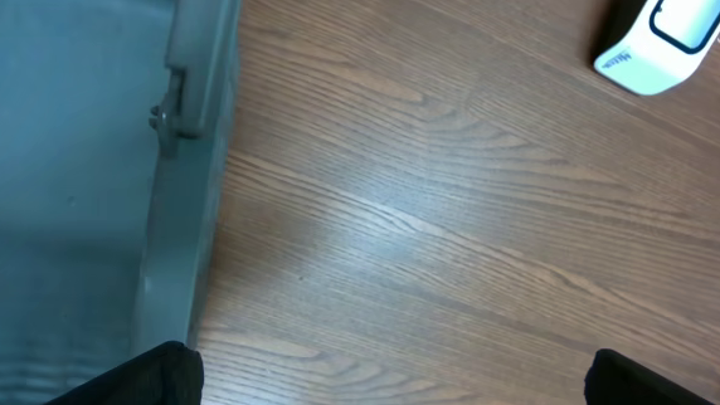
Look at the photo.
The remaining forward travel before the fingers are even with the grey bin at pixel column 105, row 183 is 266 millimeters.
For the fingers to line up with the grey bin, the hand should shift 253 millimeters left.
